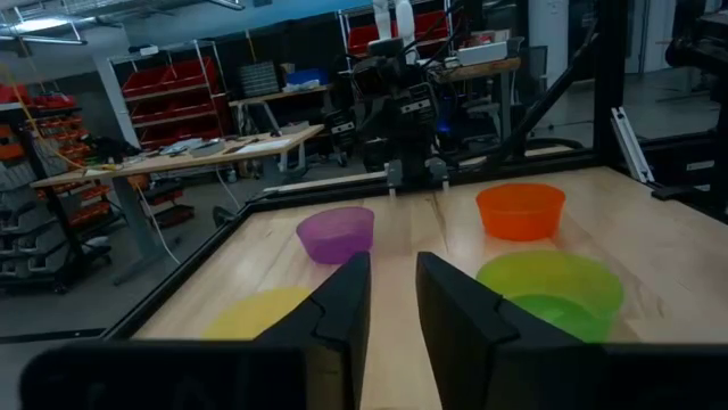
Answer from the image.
Checking: how far is the bowl at (345, 240) from my camera right now? Reply in plain English.
52.0 cm, roughly.
In this wrist-cam shot, is the bowl at (345, 240) on the left or the right side of the fingers? Reply in plain English.
Looks like left.
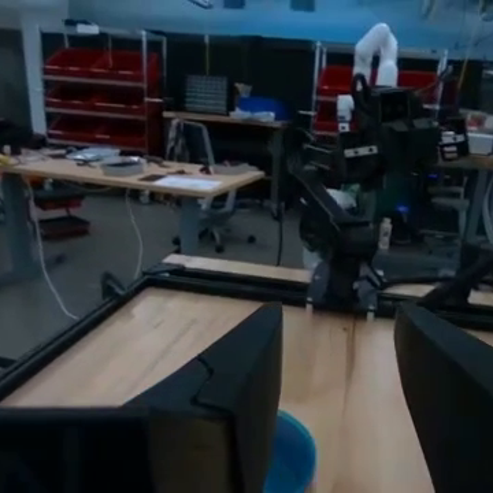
Checking: how far is the blue bowl at (293, 460) from my camera right now? Reply in plain English.
38.5 cm, roughly.
In this wrist-cam shot, is the blue bowl at (293, 460) on the left or the right side of the fingers? Reply in plain English.
Looks like left.
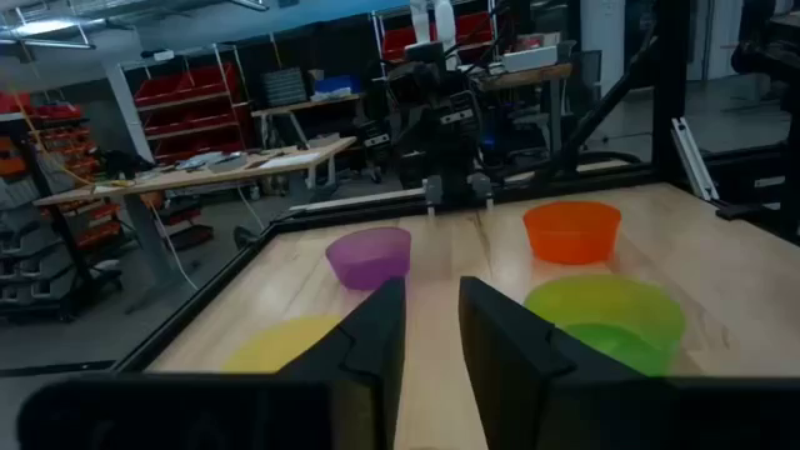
Checking: how far is the bowl at (356, 266) from my camera right now? Reply in plain English.
52.1 cm, roughly.
In this wrist-cam shot, is the bowl at (356, 266) on the left or the right side of the fingers? Reply in plain English.
Looks like left.
